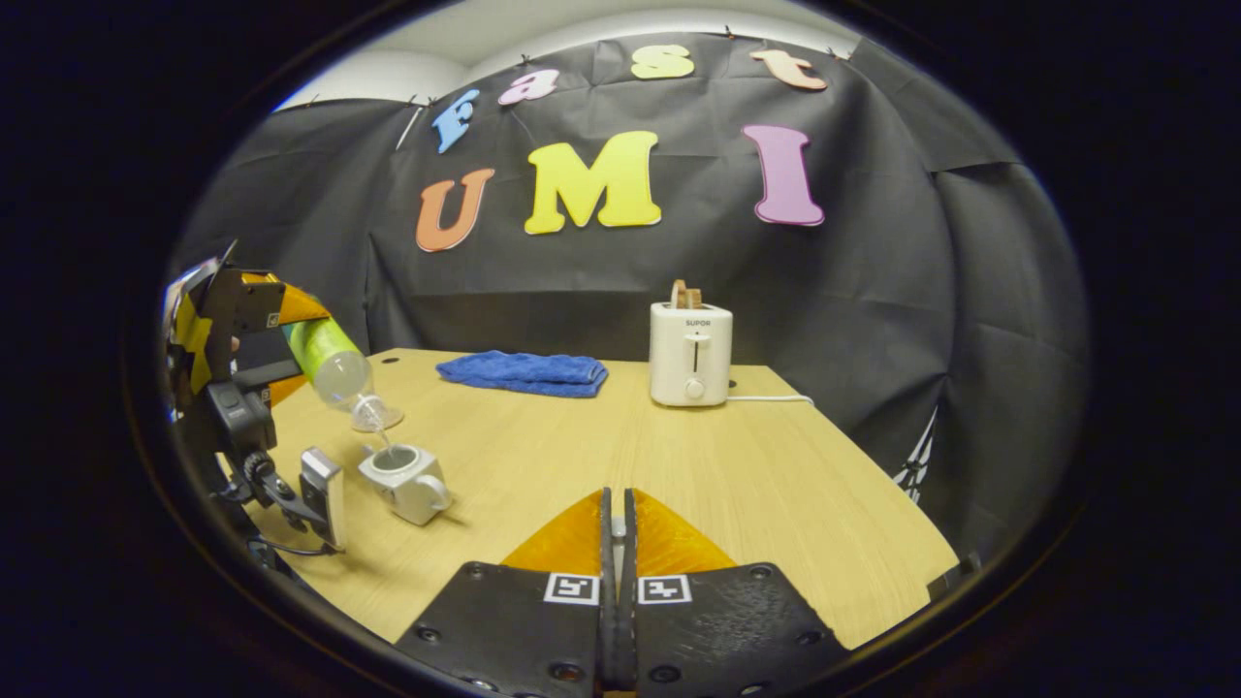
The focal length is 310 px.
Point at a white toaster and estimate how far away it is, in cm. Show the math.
Position in the image: (691, 333)
Opposite edges: (650, 353), (730, 356)
Size in the image = √((730 − 650)² + (356 − 353)²) = 80 px
True size ≈ 12.4 cm
Distance from the camera = focal length × true size / size in the image = 310 × 12.4 / 80 = 48.0 cm
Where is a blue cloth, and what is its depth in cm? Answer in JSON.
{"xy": [562, 376], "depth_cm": 55.0}
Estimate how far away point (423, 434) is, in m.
0.346
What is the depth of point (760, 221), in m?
0.550
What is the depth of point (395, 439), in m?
0.320
